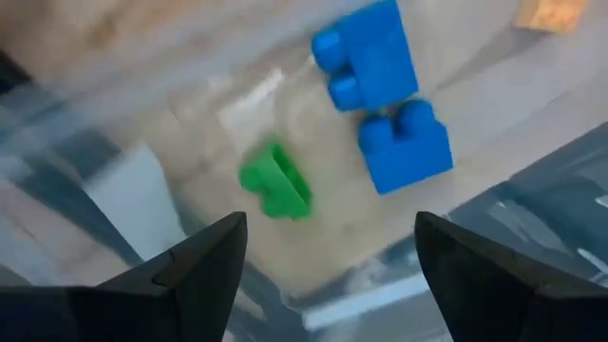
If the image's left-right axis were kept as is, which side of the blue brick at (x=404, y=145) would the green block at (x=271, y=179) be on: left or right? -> Left.
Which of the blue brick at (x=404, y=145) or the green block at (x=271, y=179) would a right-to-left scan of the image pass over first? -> The blue brick.
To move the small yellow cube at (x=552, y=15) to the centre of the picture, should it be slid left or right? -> Left.
